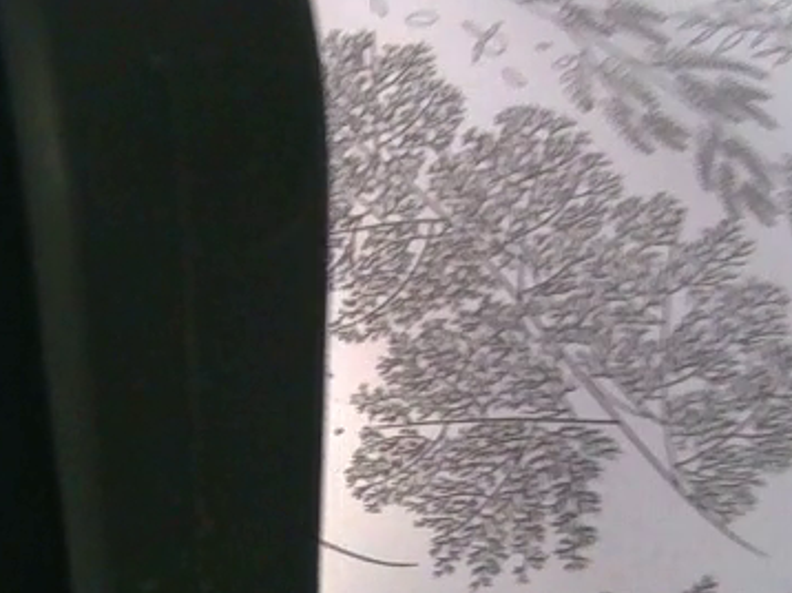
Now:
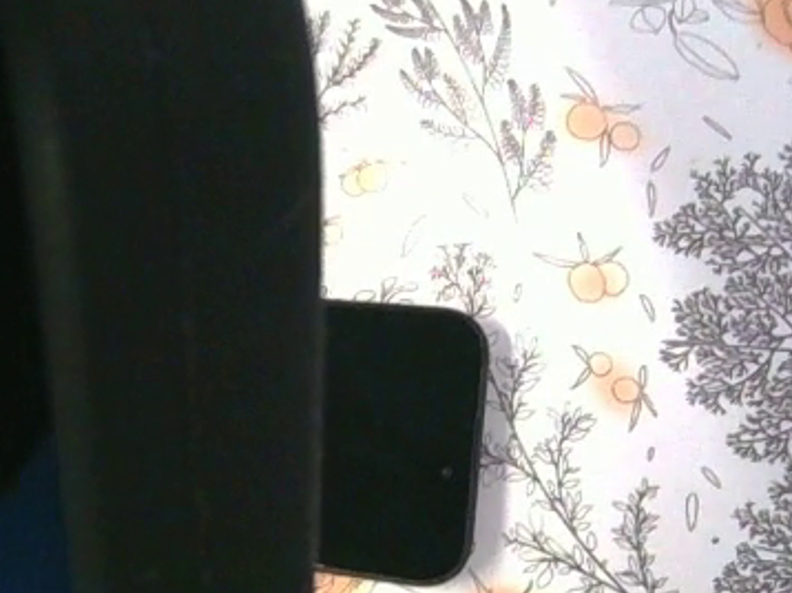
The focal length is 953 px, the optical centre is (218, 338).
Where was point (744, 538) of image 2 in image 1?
[365, 422]
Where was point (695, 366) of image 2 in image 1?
hidden
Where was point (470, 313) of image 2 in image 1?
hidden
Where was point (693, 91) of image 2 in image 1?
hidden
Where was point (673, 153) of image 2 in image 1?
hidden
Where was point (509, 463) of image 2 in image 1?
hidden
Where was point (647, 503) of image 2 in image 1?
hidden
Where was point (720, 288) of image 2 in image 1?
hidden
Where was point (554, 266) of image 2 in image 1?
hidden
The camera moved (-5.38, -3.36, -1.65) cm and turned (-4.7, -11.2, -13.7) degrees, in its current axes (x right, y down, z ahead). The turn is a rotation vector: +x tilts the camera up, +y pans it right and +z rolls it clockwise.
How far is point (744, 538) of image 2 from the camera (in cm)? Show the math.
Same point in image 1: (365, 422)
Lens distortion: small
Without the rotation = (365, 422) rotated by (4.7, 11.2, 13.7) degrees = (545, 403)
Disparity in x = 545 - 744 = -199 px
Pixels from centre = 545 - 218 = 327 px
Depth = (focal length * move right - pixels from centre * move ahead) / disparity = (953 * (-5.38) - 327 * (-1.65)) / (-199) = (-5127.14 - (-539.55)) / (-199) = -4587.59 / (-199) = 23.1 cm
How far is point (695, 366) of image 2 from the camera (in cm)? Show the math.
Same point in image 1: hidden, so can't triangulate
Estimated depth ≈ 23.8 cm
